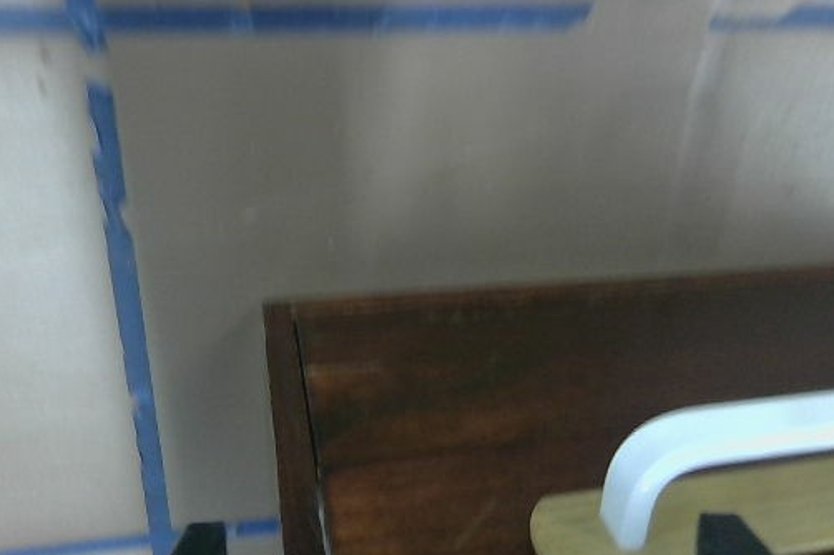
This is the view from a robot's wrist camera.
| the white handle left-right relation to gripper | right |
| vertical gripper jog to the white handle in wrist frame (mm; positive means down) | -5 |
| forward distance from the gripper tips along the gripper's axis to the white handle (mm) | 56 |
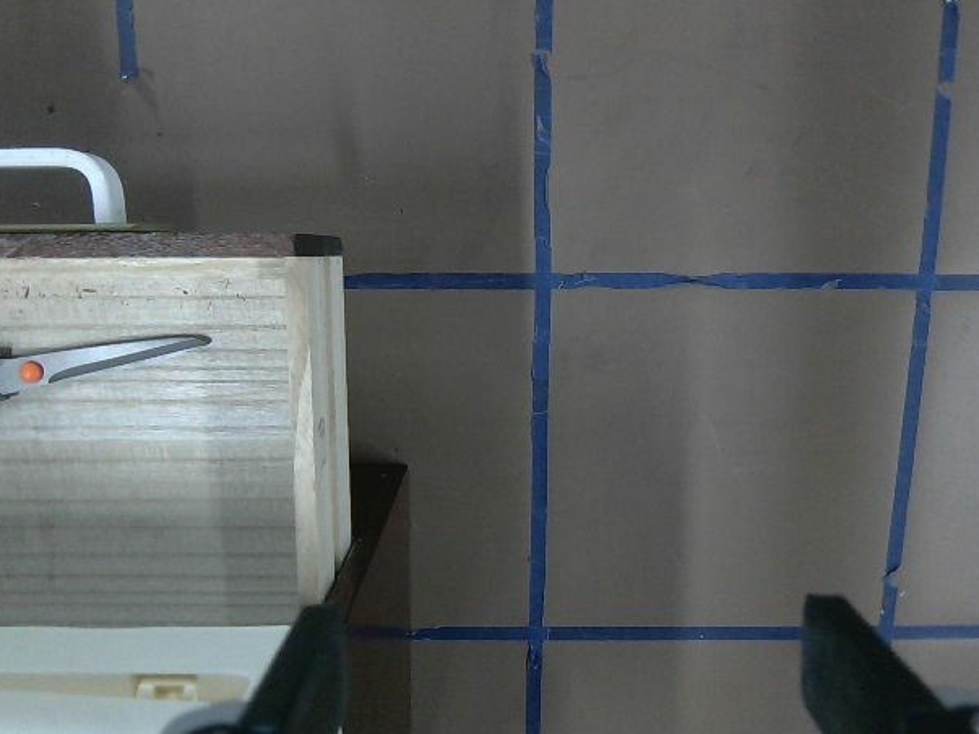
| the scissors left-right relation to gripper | left |
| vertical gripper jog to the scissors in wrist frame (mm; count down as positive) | -21 |
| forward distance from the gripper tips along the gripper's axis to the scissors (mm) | 196 |
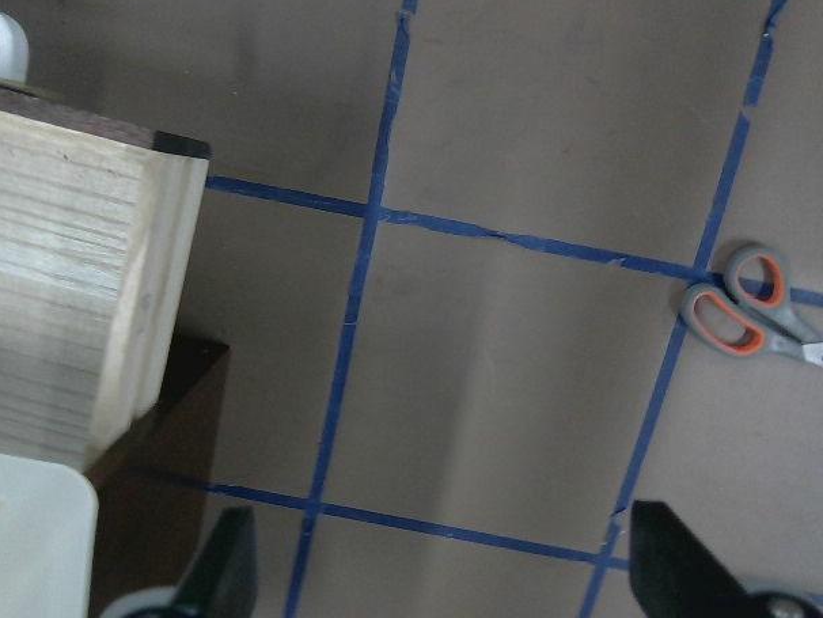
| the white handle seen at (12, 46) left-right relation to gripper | left |
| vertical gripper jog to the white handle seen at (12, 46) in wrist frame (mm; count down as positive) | -155 |
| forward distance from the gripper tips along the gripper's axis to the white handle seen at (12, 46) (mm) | 146 |
